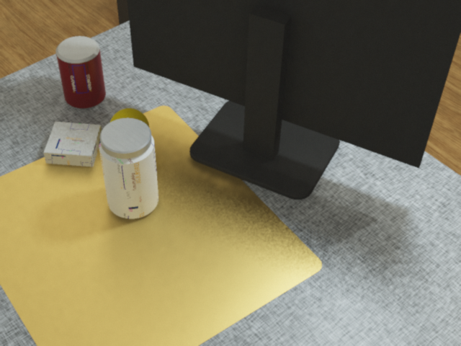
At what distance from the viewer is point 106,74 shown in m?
1.357

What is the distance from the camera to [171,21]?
3.717ft

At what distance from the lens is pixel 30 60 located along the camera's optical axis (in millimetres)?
2568

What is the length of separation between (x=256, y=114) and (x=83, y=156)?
28.9cm

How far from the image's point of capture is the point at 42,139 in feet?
4.049

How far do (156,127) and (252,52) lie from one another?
27.3 cm

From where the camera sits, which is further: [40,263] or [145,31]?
[145,31]

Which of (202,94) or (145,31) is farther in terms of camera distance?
(202,94)

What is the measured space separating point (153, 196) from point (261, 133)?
0.668 ft

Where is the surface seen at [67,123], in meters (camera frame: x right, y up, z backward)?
(-0.276, 0.084, -1.223)

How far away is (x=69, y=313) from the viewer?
999 millimetres

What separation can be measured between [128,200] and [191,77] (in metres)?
0.246

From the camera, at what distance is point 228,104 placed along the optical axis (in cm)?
128.9

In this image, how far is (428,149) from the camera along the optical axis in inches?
90.47

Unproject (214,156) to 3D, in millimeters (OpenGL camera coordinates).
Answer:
(-27, 28, -1201)

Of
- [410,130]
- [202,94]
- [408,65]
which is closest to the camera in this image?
[408,65]

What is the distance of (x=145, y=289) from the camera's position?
1.029 metres
